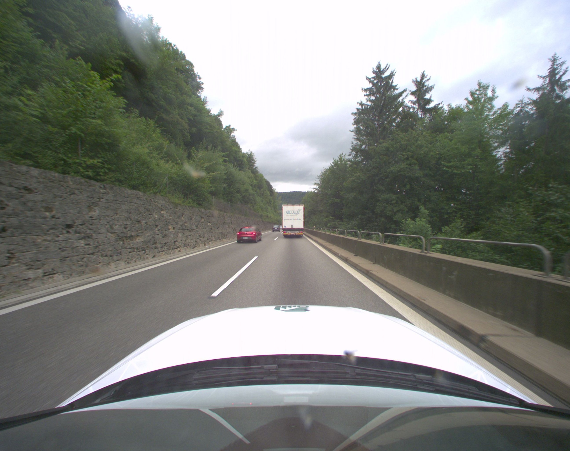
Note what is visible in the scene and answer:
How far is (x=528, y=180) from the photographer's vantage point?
1209 centimetres

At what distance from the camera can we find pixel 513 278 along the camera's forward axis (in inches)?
115

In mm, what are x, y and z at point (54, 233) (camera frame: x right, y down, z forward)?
(-6519, 246, 5934)

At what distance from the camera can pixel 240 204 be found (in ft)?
120

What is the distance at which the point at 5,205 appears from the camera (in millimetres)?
5028

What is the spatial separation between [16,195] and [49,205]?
0.72 m

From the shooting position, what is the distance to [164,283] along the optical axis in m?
5.66

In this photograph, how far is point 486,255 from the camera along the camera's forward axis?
39.5ft

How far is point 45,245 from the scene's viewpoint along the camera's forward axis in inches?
221

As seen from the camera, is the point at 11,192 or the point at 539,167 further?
the point at 539,167

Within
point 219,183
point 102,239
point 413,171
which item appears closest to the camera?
point 102,239

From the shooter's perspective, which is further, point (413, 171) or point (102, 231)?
point (413, 171)

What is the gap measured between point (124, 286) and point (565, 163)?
1939 centimetres

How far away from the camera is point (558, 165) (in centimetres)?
1194

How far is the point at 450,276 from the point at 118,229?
1041cm

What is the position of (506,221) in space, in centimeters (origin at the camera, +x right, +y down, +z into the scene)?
(1075, -15, 1051)

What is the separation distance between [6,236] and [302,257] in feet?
29.0

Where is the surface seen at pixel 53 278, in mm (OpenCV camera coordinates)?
(-6175, 1398, 5596)

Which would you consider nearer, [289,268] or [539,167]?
[289,268]

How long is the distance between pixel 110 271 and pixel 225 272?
3924 millimetres

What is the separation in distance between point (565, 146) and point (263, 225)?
148 feet

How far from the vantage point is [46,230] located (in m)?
5.72

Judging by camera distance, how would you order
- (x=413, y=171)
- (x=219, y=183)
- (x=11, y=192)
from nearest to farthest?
(x=11, y=192) < (x=413, y=171) < (x=219, y=183)
